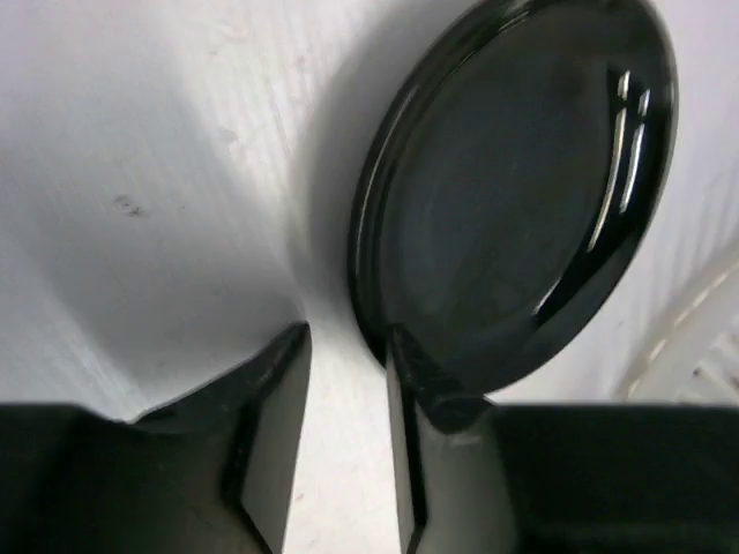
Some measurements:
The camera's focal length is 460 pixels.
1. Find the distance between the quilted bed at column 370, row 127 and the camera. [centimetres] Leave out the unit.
can't see any quilted bed
2. Estimate depth: the black plate at column 520, row 208. [centimetres] Leave out the unit.
16.4
